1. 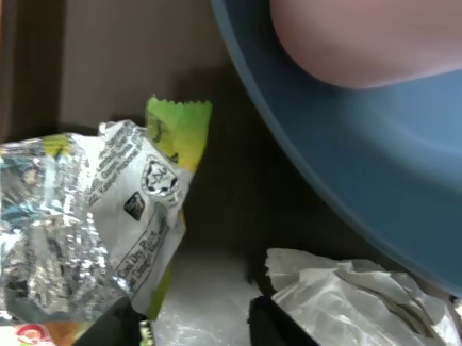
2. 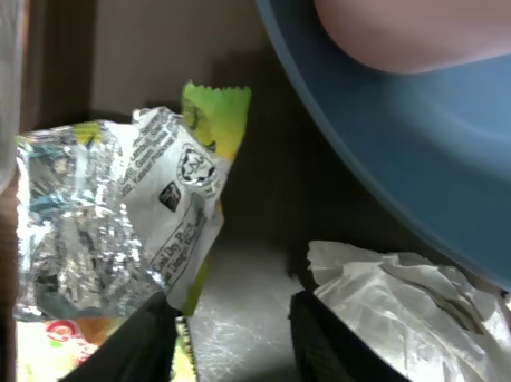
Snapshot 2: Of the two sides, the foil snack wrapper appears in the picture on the left.
